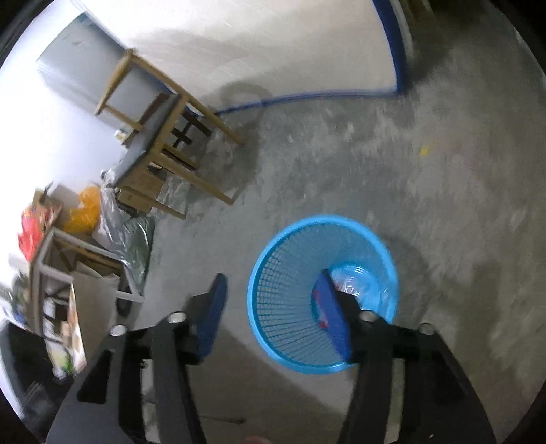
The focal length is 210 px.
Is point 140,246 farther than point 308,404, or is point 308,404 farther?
point 140,246

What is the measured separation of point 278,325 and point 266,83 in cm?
97.1

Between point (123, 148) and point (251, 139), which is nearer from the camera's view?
point (251, 139)

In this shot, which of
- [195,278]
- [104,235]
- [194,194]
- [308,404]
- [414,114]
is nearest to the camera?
[308,404]

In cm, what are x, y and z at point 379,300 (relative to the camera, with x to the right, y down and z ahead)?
(24.1, 16.7, 39.9)

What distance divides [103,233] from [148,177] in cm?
66.3

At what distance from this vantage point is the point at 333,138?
654 mm

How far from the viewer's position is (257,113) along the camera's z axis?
0.991 m

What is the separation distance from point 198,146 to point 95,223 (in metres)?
1.122

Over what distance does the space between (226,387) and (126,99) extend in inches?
72.57

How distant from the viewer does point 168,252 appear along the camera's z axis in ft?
3.288

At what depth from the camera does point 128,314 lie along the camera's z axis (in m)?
1.105

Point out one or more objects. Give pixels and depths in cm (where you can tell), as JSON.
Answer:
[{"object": "wooden chair", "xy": [160, 137], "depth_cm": 55.2}, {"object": "clear printed bag", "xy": [355, 287]}]

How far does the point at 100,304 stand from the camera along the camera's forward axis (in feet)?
1.653

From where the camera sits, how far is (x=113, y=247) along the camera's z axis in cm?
105.0

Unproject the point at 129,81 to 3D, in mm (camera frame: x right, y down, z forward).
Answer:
(-1071, -1090, 1027)

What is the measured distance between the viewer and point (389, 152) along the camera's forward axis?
20.25 inches

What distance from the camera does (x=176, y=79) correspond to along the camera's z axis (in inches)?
40.26
